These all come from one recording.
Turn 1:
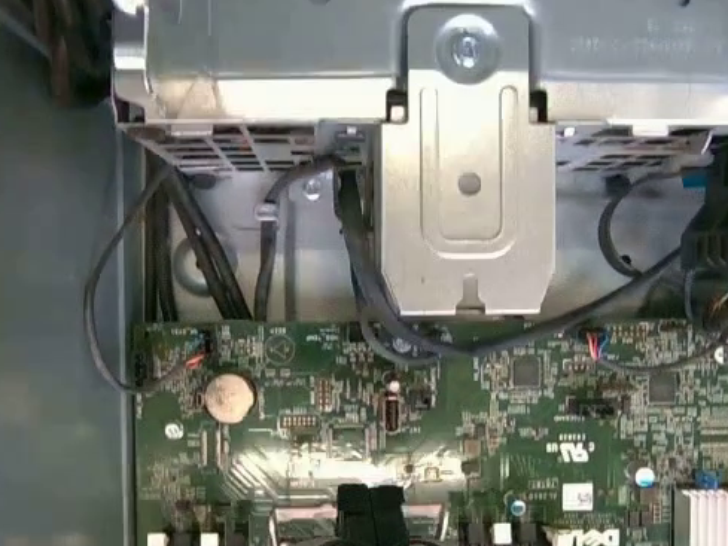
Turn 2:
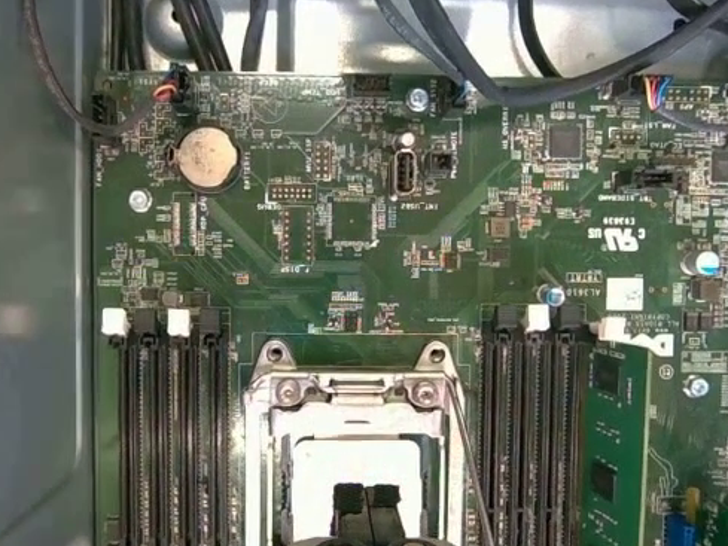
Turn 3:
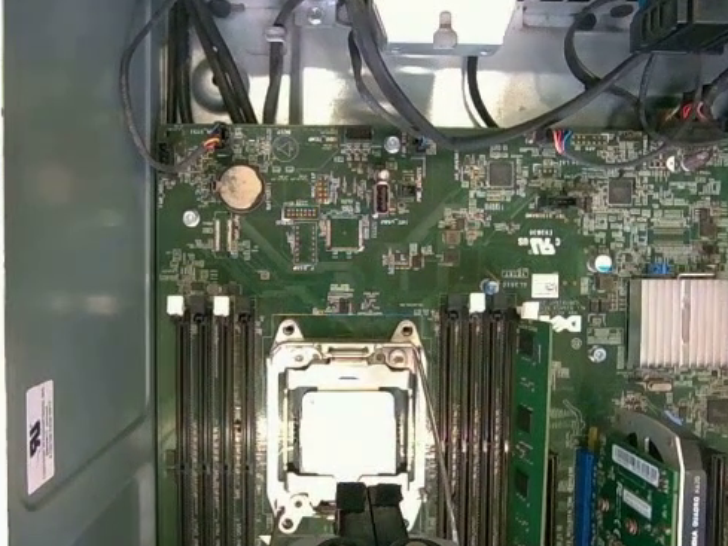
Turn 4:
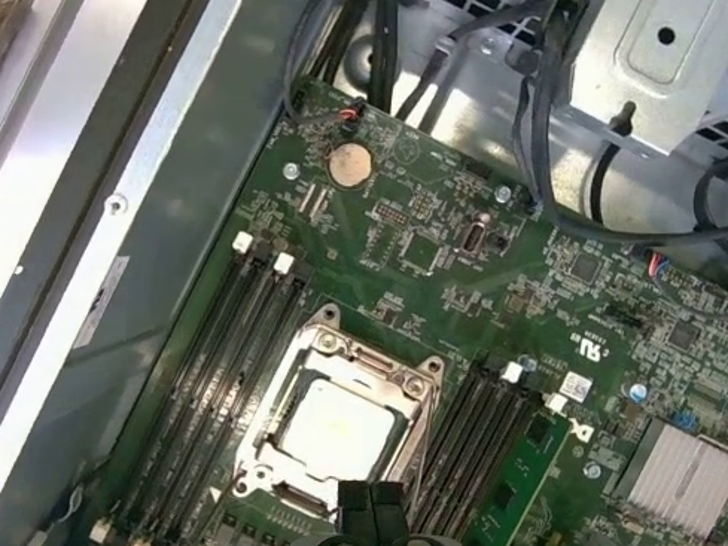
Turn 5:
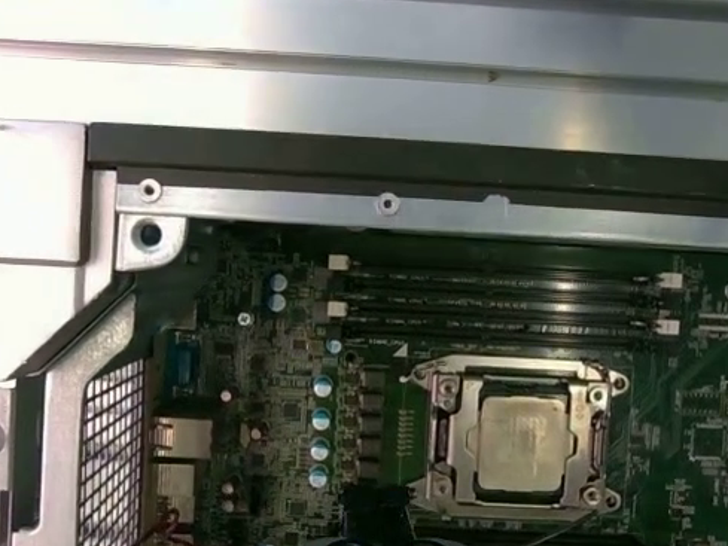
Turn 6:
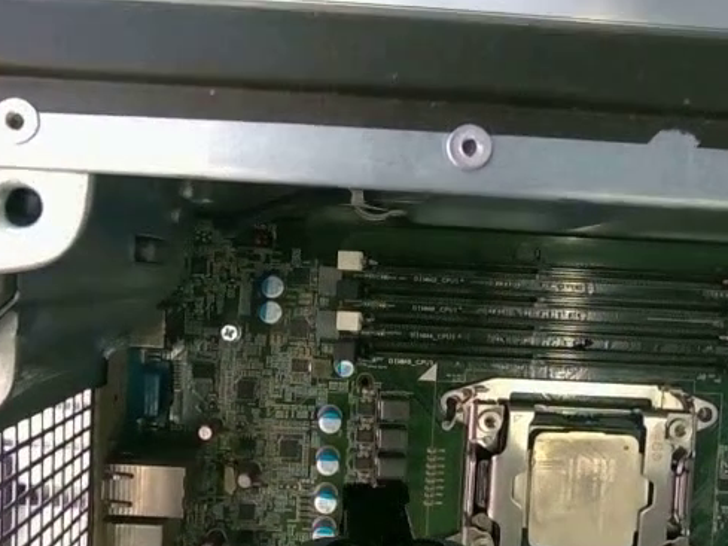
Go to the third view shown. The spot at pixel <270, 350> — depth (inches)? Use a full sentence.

From where the picture was taken, the spot at pixel <270, 350> is about 10.8 inches away.

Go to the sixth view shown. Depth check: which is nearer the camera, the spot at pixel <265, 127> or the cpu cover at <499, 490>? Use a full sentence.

Depth-wise, of the spot at pixel <265, 127> and the cpu cover at <499, 490>, the nearer is the spot at pixel <265, 127>.

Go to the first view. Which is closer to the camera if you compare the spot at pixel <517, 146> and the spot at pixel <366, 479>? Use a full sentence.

Between the spot at pixel <517, 146> and the spot at pixel <366, 479>, the one that comes first in depth is the spot at pixel <517, 146>.

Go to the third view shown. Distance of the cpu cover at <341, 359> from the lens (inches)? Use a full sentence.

In camera coordinates, the cpu cover at <341, 359> has a depth of 10.8 inches.

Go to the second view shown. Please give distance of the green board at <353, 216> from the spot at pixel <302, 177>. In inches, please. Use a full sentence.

The distance of the green board at <353, 216> from the spot at pixel <302, 177> is about 0.9 inches.

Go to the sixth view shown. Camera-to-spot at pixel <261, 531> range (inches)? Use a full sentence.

Relative to the camera, the spot at pixel <261, 531> sits at a depth of 8.4 inches.

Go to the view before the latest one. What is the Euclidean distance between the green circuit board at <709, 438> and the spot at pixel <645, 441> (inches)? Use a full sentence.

From the green circuit board at <709, 438> to the spot at pixel <645, 441> it is 1.2 inches.

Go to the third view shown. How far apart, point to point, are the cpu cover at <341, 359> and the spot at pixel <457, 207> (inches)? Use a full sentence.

The real-world distance between the cpu cover at <341, 359> and the spot at pixel <457, 207> is approximately 3.6 inches.

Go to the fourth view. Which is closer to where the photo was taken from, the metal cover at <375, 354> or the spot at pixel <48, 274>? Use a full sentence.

Weighing the metal cover at <375, 354> against the spot at pixel <48, 274> for camera distance, the nearer is the spot at pixel <48, 274>.

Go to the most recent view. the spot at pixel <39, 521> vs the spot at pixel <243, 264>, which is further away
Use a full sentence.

Between the spot at pixel <243, 264> and the spot at pixel <39, 521>, the one that lies farther from the camera is the spot at pixel <243, 264>.

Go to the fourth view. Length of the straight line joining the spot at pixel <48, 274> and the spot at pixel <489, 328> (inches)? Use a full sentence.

The segment joining the spot at pixel <48, 274> and the spot at pixel <489, 328> has a length of 8.1 inches.

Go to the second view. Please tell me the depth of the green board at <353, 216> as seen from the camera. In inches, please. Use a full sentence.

From where the picture was taken, the green board at <353, 216> is about 8.0 inches away.

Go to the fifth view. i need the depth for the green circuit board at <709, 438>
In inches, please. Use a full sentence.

Relative to the camera, the green circuit board at <709, 438> sits at a depth of 11.2 inches.

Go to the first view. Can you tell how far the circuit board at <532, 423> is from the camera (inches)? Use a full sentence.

The camera is separated from the circuit board at <532, 423> by 9.8 inches.

